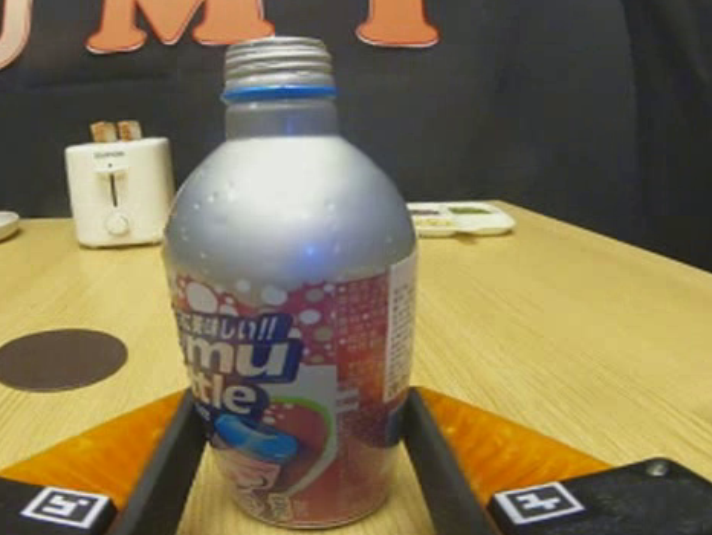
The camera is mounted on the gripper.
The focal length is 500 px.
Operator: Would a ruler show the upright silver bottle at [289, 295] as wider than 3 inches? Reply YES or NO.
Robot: NO
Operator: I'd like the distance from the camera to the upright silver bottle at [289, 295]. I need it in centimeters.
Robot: 10.6 centimeters
